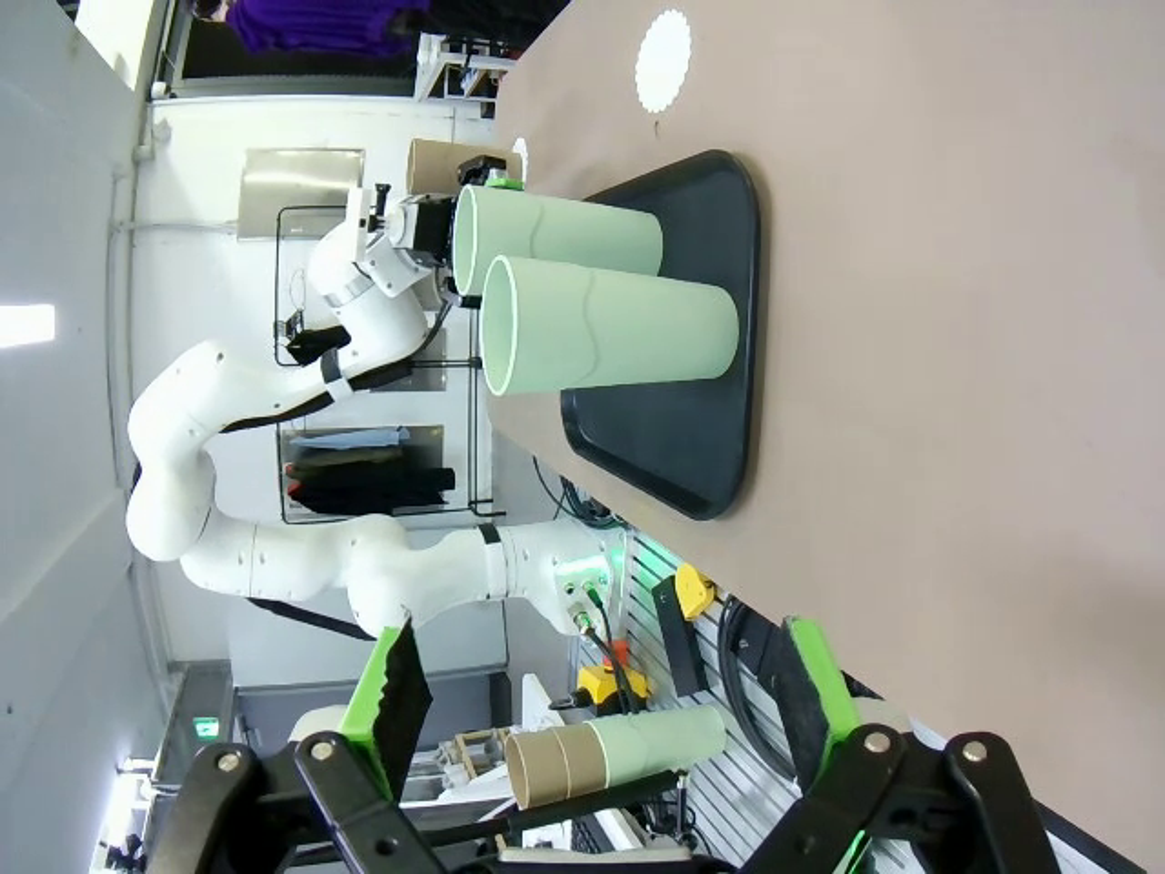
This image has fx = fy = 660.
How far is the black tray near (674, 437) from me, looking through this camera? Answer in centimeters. 52.0 centimeters
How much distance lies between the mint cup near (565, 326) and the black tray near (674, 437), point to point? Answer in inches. 7.0 inches
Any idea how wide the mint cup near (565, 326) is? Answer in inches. 2.8 inches
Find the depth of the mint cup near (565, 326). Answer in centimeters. 37.4 centimeters
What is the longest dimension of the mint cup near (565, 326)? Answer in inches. 6.8 inches
